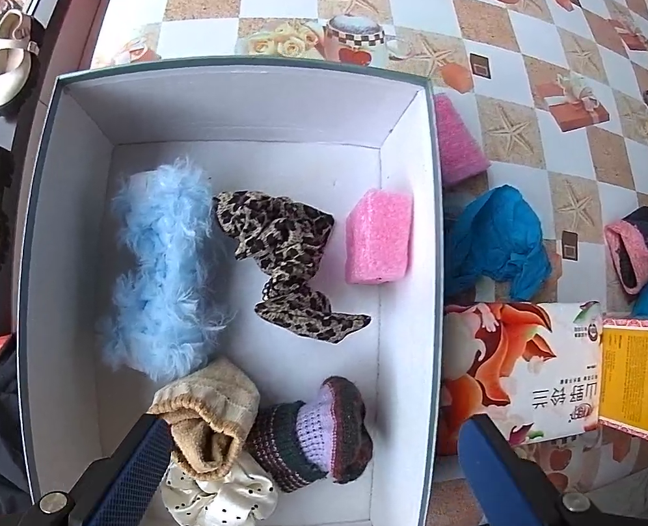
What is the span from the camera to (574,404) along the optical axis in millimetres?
216

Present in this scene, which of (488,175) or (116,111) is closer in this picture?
(116,111)

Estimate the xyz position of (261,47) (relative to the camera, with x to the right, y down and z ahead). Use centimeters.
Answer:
(-4.8, -17.5, 28.7)

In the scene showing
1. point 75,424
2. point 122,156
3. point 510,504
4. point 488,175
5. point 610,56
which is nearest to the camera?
point 510,504

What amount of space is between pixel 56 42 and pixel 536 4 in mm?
958

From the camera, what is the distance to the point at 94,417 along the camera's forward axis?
0.747 feet

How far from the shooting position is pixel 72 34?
0.747 metres

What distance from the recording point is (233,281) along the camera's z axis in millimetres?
259

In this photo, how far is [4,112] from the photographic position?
58.1 centimetres

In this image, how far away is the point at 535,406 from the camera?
211 mm

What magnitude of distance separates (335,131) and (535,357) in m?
0.194

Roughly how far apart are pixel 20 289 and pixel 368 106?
213mm

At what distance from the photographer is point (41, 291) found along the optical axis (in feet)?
0.555

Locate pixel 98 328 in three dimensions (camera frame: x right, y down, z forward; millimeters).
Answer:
(-136, 36, 212)

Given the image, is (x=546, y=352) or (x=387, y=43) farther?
(x=387, y=43)

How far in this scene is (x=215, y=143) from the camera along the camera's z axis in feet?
0.886

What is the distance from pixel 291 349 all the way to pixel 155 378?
0.091 meters

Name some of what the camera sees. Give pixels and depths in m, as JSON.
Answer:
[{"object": "leopard scrunchie", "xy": [288, 259], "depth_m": 0.215}, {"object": "white dotted scrunchie", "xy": [220, 496], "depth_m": 0.186}, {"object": "pink sponge", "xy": [380, 236], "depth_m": 0.207}, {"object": "tan sock roll", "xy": [210, 415], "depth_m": 0.186}, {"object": "purple knit sock", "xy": [317, 441], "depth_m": 0.205}]
